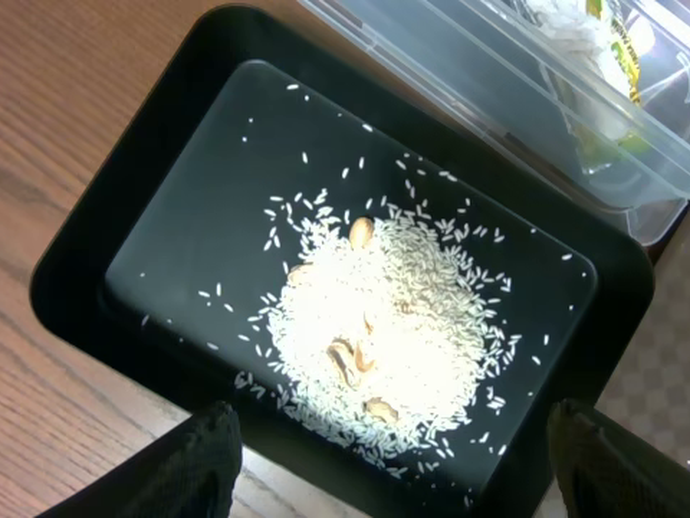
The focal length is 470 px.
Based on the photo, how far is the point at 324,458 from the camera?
25.6cm

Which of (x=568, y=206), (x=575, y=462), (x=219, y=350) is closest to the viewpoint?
(x=575, y=462)

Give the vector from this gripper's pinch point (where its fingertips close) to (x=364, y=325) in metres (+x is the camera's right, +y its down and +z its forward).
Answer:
(0.003, 0.004, 0.169)

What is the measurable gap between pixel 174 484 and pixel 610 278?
257mm

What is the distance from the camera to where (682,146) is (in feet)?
0.547

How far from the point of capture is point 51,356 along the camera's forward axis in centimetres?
27.4

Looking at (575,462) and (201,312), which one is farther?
(201,312)

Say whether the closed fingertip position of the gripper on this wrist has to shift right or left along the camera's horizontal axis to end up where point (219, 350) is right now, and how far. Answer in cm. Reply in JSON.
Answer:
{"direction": "left", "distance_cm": 7.8}

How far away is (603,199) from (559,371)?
104mm

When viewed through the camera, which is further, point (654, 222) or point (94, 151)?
point (94, 151)

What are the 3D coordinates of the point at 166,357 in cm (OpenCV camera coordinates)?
(-9.7, 5.4, 26.6)

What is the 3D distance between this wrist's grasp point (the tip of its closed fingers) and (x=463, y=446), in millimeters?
192

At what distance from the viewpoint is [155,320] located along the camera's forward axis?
0.270 meters

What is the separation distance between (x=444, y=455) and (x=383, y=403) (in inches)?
1.86

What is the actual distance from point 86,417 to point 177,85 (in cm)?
18.8

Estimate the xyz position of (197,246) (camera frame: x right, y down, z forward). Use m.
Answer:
(-0.082, -0.007, 0.271)

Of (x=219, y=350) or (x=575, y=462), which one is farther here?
(x=219, y=350)

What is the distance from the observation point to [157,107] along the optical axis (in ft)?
0.805

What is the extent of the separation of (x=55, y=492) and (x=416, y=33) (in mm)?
317

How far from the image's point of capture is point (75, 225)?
24.1 centimetres

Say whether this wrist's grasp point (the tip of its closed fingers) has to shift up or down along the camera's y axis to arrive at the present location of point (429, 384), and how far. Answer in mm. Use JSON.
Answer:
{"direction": "down", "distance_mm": 38}

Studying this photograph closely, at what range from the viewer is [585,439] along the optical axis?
7.5cm

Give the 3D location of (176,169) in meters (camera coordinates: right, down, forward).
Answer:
(-0.094, -0.051, 0.274)

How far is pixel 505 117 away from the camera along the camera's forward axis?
0.258 metres

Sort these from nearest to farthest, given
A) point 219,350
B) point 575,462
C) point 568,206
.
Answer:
point 575,462 → point 568,206 → point 219,350

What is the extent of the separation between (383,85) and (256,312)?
0.142m

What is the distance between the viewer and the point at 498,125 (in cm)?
26.2
